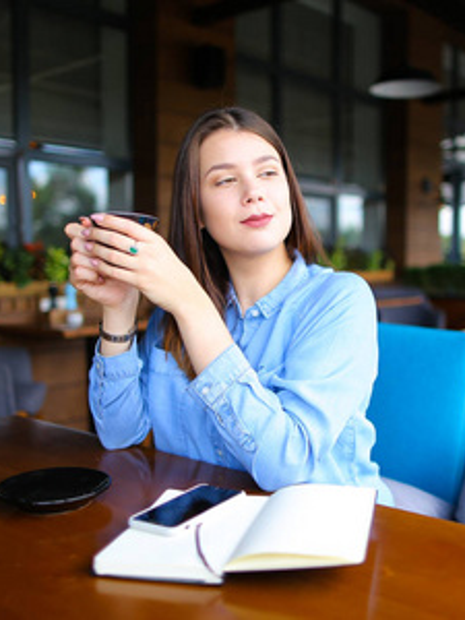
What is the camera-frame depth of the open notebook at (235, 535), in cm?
71.4
